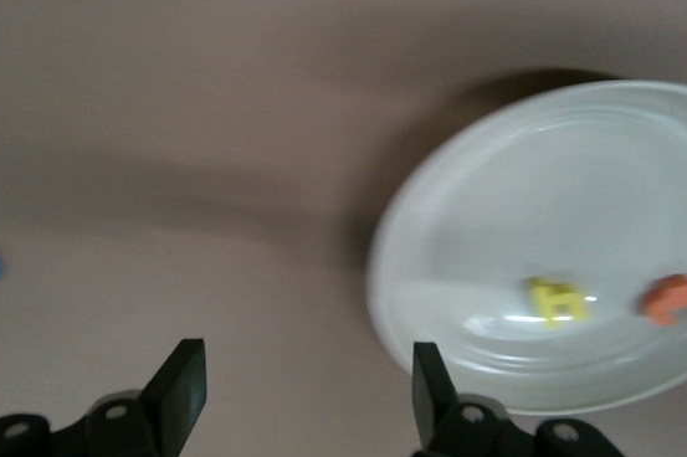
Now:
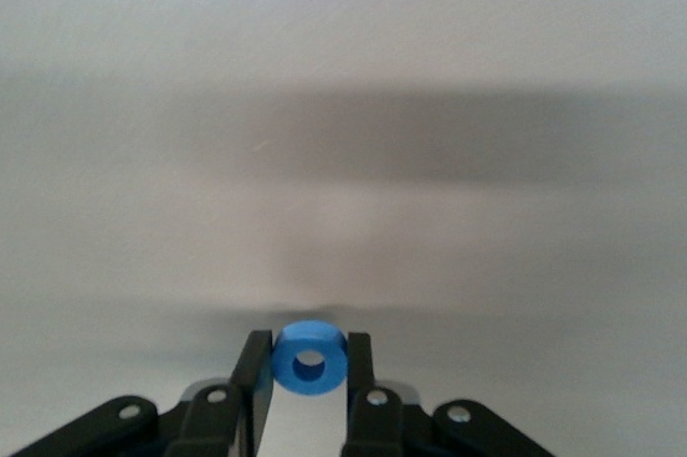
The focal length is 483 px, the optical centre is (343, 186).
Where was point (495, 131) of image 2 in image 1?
[79, 122]
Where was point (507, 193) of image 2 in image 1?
[97, 162]
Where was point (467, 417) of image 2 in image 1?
on the gripper
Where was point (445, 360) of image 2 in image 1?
[85, 264]
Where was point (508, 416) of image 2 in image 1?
[136, 304]
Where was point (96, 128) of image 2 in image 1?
out of view
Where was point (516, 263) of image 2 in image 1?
[115, 207]
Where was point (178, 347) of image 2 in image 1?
out of view
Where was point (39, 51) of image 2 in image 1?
out of view
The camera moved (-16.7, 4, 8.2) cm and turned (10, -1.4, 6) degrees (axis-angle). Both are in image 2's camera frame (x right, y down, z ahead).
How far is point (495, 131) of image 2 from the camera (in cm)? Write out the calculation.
In image 1: (79, 122)
Lens distortion: small
With the camera's turn undone = (79, 122) rotated by (-10, 1.4, -6) degrees = (94, 234)
Shift in x = 94 − 495 = -401 px
Pixels from centre = 94 − 343 = -249 px
Depth = (focal length × move right − pixels from centre × move ahead) ÷ shift = (483 × (-16.7) − (-249) × 8.2) ÷ (-401) = (-8066.1 − (-2041.8)) ÷ (-401) = -6024.3 ÷ (-401) = 15.0 cm
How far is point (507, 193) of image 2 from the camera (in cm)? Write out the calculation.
In image 1: (97, 162)
Lens distortion: small
With the camera's turn undone = (97, 162) rotated by (-10, 1.4, -6) degrees = (112, 272)
Shift in x = 112 − 507 = -395 px
Pixels from centre = 112 − 343 = -231 px
Depth = (focal length × move right − pixels from centre × move ahead) ÷ shift = (483 × (-16.7) − (-231) × 8.2) ÷ (-395) = (-8066.1 − (-1894.2)) ÷ (-395) = -6171.9 ÷ (-395) = 15.6 cm
